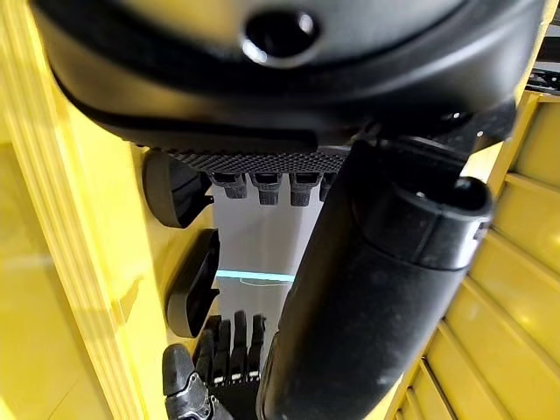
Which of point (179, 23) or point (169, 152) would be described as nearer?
point (179, 23)

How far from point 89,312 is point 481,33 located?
48.0 cm

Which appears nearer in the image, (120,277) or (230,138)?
(230,138)

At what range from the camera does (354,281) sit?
0.235 ft

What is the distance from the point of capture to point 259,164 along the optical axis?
0.093 meters

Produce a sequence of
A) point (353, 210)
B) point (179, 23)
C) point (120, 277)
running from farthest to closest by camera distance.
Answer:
point (120, 277) → point (353, 210) → point (179, 23)

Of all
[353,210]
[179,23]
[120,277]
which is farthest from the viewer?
[120,277]

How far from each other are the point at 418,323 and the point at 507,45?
0.217ft

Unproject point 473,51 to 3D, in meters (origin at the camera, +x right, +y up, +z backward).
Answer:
(0.031, 0.029, -0.045)

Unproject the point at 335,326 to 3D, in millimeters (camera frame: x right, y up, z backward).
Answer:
(13, -31, -79)

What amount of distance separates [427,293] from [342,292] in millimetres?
22

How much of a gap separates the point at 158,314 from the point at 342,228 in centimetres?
51.5

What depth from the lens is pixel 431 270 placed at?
0.067 m

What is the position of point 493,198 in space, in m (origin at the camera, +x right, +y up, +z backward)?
(0.048, 0.006, -0.064)

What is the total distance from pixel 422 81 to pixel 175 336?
2.101 feet

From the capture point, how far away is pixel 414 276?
6.8 centimetres

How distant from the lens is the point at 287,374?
8.9cm

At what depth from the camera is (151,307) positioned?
458 mm

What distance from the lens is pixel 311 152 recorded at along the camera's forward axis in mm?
71

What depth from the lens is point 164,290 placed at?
0.499 m

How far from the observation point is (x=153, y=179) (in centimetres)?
39.9
